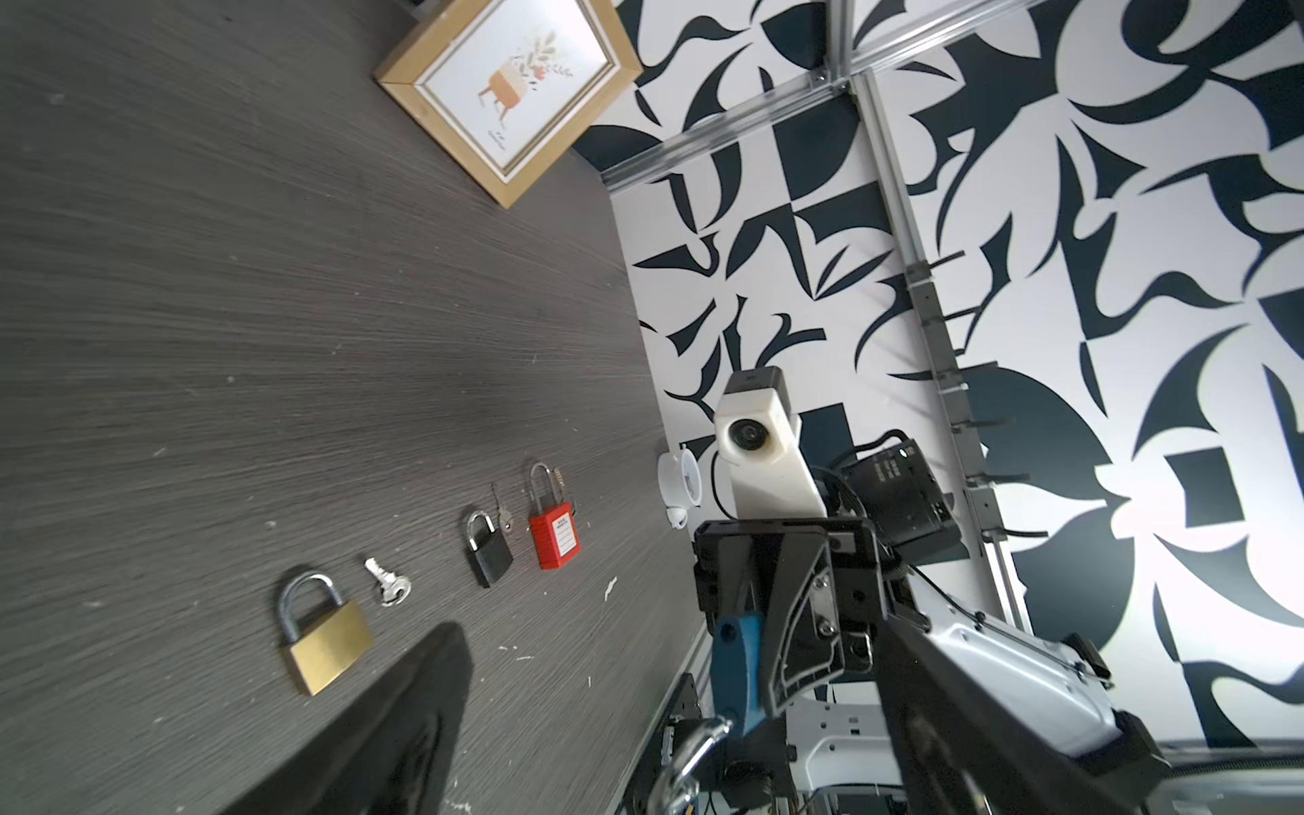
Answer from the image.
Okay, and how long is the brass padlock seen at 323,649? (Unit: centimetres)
5.0 cm
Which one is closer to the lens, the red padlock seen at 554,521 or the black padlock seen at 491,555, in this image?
the black padlock
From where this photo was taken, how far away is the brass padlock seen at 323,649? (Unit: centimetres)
22.9 cm
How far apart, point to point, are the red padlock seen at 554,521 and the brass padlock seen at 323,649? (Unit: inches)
7.6 in
